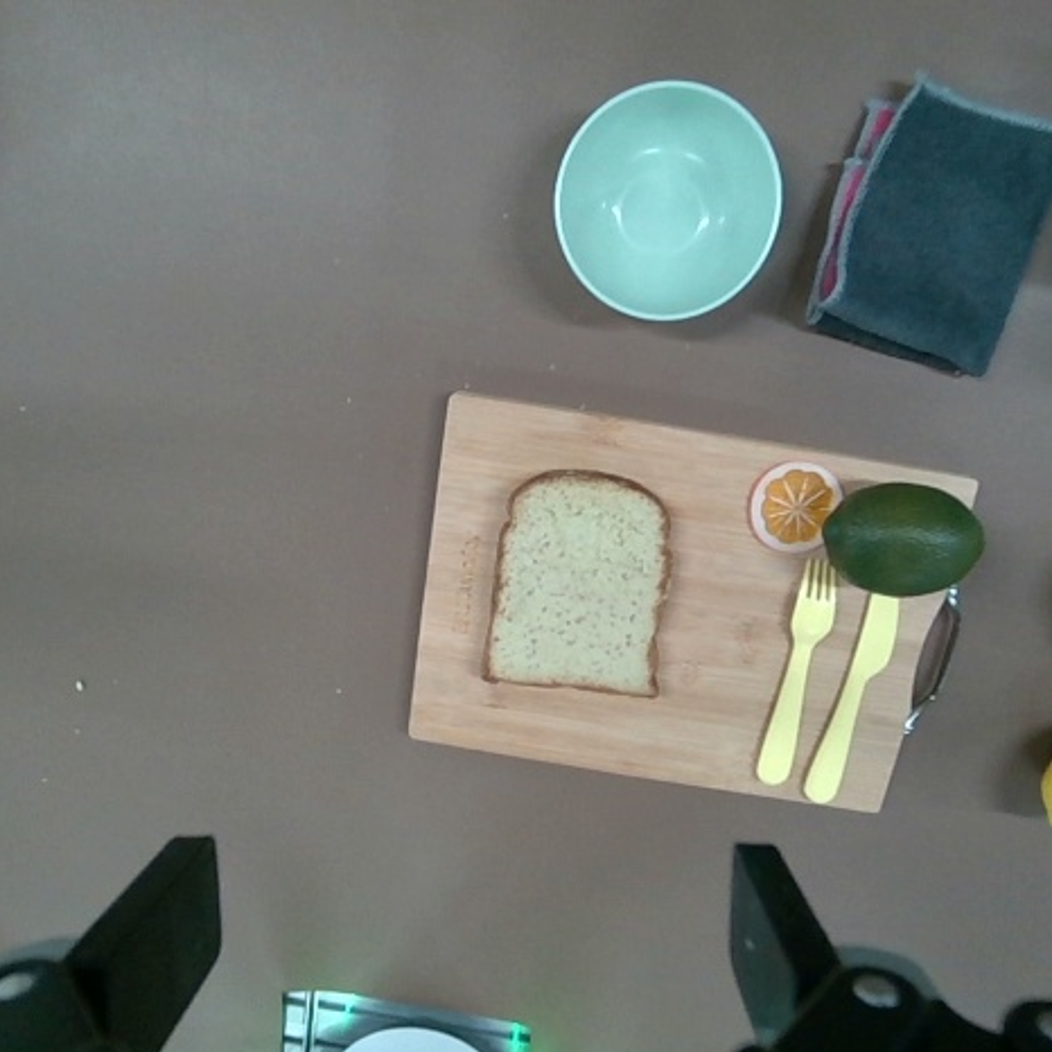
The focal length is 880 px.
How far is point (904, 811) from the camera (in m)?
0.61
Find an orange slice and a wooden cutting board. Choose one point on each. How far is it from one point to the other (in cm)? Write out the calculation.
Orange slice: pixel (793, 497), depth: about 53.6 cm
Wooden cutting board: pixel (694, 734), depth: about 58.9 cm
Offset across the image: about 16.5 cm
Depth offset = 58.9 - 53.6 = 5.3 cm
Total distance = sqrt(offset across the image^2 + depth offset^2) = sqrt(16.5^2 + 5.3^2) = 17.3 cm
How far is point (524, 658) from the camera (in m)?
0.58
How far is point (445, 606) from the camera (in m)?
0.57
